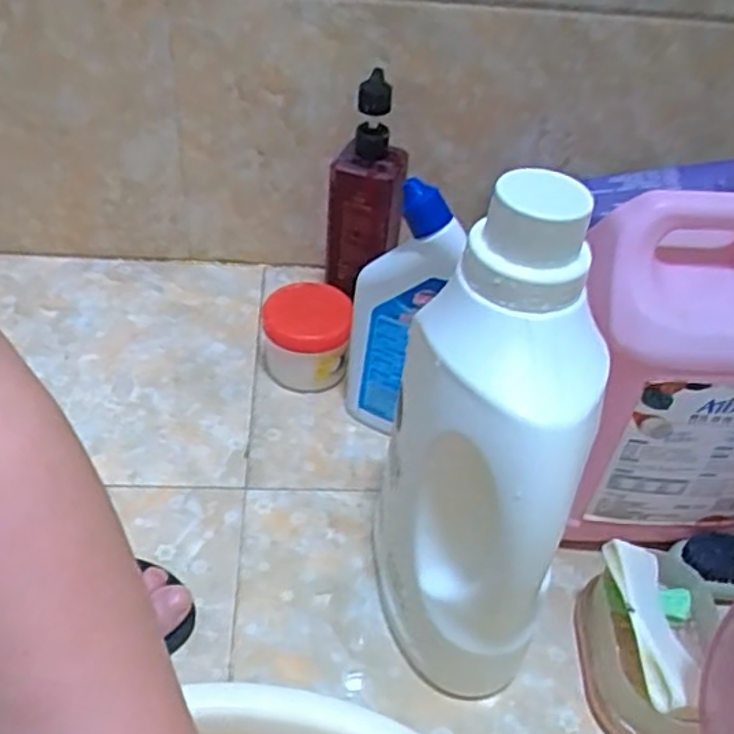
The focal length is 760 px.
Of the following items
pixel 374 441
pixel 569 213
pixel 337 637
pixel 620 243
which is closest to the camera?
pixel 569 213

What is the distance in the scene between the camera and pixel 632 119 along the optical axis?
72.1cm

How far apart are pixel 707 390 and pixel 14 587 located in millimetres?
392

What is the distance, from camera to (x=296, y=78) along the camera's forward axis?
0.705 metres

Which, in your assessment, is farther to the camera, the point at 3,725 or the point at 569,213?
the point at 569,213

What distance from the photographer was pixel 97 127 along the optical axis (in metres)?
0.716

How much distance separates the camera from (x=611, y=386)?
47.0 centimetres

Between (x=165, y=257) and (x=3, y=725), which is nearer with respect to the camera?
(x=3, y=725)

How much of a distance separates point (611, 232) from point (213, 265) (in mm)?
478

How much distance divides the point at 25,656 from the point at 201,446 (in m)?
0.394

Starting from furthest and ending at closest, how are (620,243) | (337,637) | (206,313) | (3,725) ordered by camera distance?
(206,313)
(337,637)
(620,243)
(3,725)

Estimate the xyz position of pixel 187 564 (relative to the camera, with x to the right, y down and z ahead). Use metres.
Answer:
(-0.132, 0.145, 0.562)

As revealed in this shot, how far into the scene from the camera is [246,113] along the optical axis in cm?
71.9

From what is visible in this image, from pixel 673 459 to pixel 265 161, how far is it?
471 mm

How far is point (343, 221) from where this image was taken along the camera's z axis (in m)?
0.713

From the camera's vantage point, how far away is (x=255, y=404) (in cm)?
68.0

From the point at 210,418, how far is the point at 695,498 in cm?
39.1

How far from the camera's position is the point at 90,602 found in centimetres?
25.2

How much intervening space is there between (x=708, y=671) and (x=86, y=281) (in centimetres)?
64.9

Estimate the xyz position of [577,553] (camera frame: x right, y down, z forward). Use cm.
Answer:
(16.1, 14.2, 58.5)

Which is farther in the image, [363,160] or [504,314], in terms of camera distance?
[363,160]

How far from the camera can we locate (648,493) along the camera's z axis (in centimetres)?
53.2

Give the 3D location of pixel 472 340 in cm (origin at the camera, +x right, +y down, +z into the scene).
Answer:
(5.5, -1.4, 39.9)
